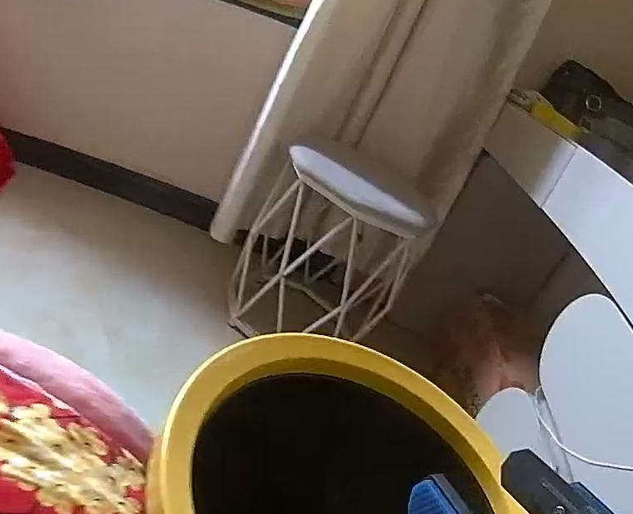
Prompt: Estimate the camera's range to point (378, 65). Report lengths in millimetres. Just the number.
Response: 1143

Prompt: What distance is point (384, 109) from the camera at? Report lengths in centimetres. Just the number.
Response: 120.0

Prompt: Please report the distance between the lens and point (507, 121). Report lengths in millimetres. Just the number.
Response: 1156

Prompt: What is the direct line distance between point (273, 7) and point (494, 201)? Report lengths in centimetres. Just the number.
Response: 72.4

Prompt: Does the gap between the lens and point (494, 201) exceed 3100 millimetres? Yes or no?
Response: No

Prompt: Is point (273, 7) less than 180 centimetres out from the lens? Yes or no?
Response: Yes

